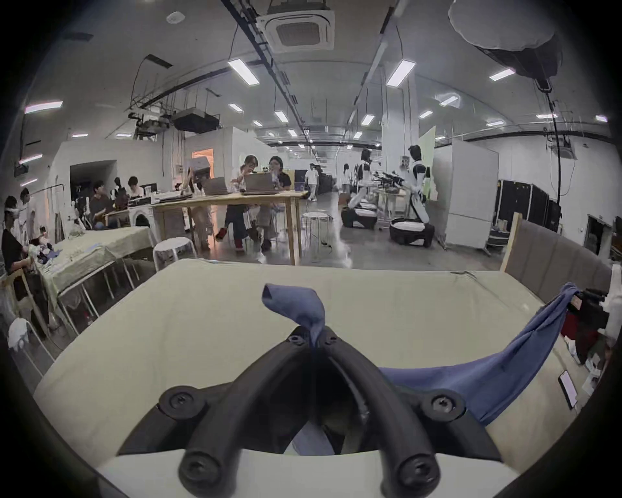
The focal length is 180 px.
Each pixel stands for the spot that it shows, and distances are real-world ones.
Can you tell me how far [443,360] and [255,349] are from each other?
1.557ft

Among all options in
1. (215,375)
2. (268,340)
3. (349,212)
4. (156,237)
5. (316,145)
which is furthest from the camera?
(316,145)

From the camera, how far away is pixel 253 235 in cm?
237.0

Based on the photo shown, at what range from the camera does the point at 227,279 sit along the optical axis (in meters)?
0.708

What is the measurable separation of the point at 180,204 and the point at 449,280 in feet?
7.181

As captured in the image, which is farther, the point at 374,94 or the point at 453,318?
the point at 374,94

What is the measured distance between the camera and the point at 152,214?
1.583 m

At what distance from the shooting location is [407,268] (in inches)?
72.55

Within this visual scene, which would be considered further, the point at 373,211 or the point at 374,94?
the point at 374,94

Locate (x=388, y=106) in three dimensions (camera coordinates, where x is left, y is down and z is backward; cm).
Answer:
(-229.3, -429.2, -411.7)

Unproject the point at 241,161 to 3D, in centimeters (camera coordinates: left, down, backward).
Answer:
(265.5, -336.0, -619.4)

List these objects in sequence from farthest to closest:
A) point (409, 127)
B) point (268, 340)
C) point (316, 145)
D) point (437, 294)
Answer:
point (316, 145)
point (409, 127)
point (437, 294)
point (268, 340)

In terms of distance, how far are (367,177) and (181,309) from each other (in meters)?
3.313

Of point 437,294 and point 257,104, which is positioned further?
point 257,104

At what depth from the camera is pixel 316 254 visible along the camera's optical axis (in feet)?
7.307

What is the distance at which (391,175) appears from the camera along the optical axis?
7.415ft

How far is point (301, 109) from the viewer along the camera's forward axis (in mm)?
6621

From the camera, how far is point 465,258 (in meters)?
2.099

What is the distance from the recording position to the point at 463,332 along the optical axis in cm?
40.1

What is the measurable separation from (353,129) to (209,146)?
19.339ft

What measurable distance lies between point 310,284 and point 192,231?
2.321 m

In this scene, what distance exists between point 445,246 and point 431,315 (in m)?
2.671

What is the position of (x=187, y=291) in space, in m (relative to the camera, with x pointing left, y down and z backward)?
(0.480, 0.163, -0.595)
